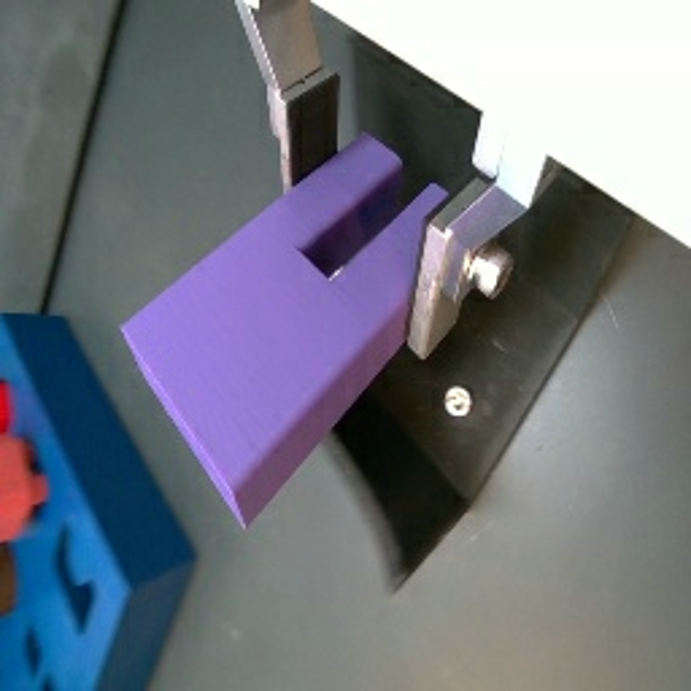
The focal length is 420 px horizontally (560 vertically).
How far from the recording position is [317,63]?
0.14 m

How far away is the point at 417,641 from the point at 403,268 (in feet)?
0.45

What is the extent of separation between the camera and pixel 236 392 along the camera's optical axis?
0.11 m

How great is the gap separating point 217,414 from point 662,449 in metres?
0.15

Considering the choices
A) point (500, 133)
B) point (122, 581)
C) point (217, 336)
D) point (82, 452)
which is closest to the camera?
point (500, 133)

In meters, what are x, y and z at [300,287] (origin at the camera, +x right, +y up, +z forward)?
(-0.011, 0.014, 0.132)

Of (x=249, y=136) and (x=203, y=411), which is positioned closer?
(x=203, y=411)

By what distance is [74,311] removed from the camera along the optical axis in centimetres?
37.3

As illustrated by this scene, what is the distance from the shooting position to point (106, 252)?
1.131ft

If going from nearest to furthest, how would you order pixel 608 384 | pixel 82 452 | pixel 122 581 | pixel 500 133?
pixel 500 133
pixel 608 384
pixel 122 581
pixel 82 452

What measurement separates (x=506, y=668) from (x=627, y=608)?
51 millimetres

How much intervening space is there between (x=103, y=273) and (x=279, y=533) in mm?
228

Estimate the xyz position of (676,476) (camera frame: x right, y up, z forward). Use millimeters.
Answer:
(119, -34, 147)

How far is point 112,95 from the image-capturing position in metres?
0.34

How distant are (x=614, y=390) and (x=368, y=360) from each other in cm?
9.8

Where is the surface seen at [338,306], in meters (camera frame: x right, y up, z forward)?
(0.000, 0.010, 0.129)

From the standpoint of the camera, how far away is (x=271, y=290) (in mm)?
131

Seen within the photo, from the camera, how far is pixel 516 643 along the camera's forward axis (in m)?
0.17

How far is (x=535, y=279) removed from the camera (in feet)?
0.54

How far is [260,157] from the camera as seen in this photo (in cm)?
25.4

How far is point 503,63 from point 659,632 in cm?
16.3

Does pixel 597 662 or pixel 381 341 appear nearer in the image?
pixel 381 341

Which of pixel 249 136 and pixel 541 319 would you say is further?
pixel 249 136
